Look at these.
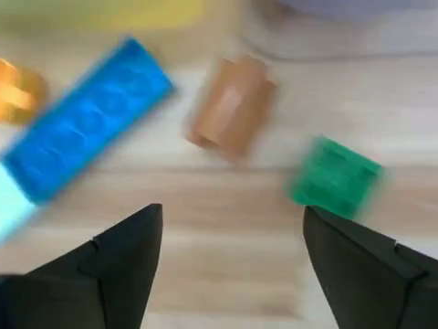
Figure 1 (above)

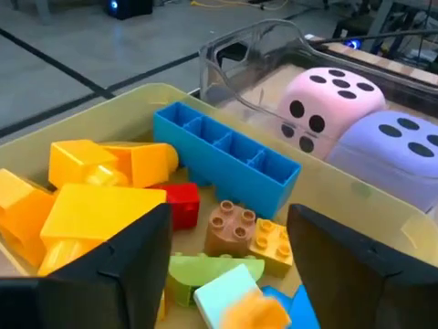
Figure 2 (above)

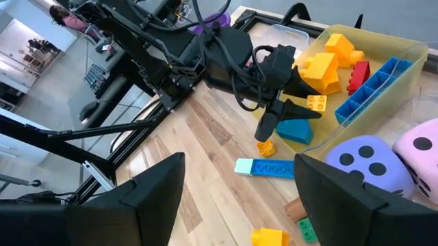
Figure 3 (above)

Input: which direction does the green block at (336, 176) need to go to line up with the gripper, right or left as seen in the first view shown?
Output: Left
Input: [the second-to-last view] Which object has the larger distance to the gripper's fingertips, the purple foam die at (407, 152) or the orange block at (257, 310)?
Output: The purple foam die
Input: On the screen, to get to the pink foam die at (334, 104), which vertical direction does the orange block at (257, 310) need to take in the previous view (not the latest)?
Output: Up
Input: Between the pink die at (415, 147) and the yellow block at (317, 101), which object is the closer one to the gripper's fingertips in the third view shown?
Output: The pink die
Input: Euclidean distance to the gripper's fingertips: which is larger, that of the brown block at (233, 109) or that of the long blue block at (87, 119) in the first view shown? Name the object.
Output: The long blue block
